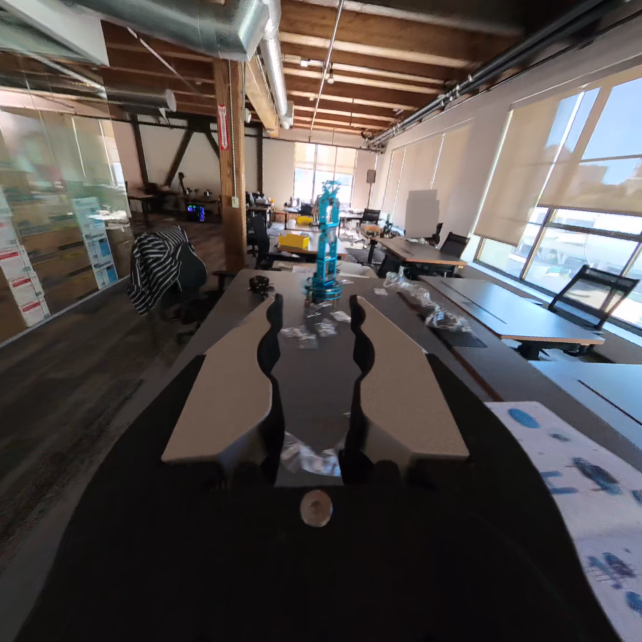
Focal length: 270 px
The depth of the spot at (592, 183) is 323.4 cm.
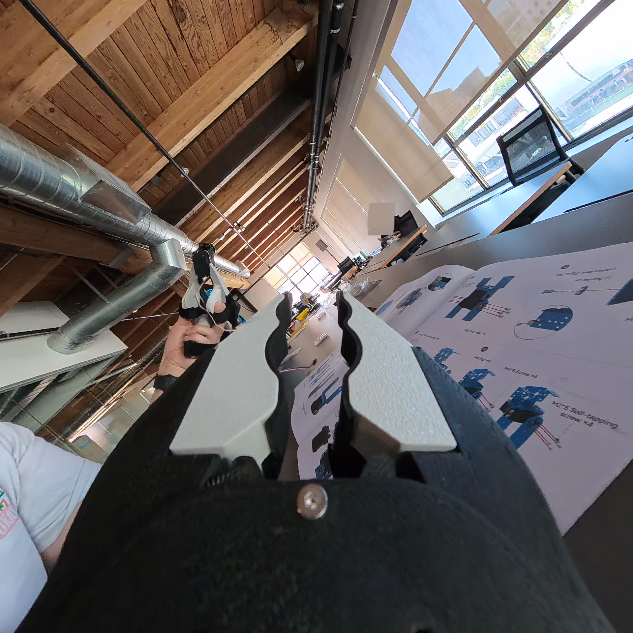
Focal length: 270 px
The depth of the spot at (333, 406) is 29.6 cm.
